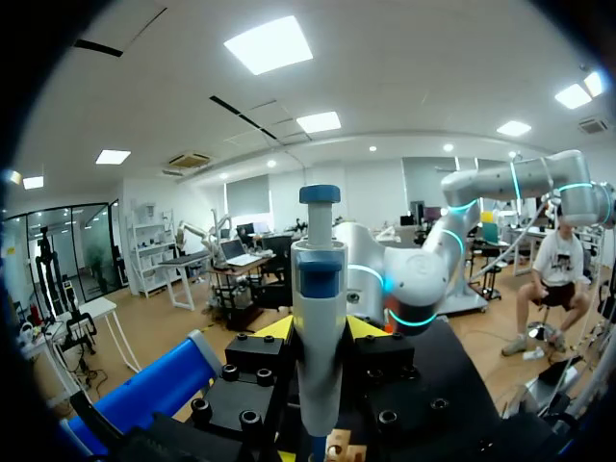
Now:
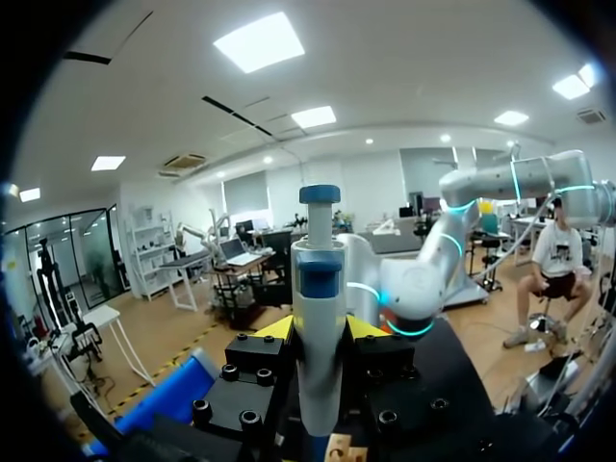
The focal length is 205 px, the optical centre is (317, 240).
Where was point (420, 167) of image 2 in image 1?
[422, 176]
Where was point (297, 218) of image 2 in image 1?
[298, 222]
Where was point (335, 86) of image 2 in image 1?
[341, 92]
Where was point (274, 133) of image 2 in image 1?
[279, 137]
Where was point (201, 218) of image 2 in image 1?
[203, 217]
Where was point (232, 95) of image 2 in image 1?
[239, 96]
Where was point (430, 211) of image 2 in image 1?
[431, 220]
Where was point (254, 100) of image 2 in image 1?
[261, 102]
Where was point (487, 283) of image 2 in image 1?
[486, 292]
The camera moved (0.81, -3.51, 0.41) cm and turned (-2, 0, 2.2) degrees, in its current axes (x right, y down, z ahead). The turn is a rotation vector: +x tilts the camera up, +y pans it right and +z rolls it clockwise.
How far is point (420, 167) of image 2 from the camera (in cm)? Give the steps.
Same point in image 1: (422, 176)
Lens distortion: too large to triangulate
Depth by eye ≈ 468.0 cm
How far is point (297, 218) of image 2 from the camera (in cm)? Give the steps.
Same point in image 1: (298, 222)
Lens distortion: small
With the camera's turn undone = (298, 222) rotated by (2, 0, -2.2) degrees = (297, 216)
Disparity in y = 216 - 218 = -2 px, too small to triangulate
Depth by eye ≈ 481.5 cm
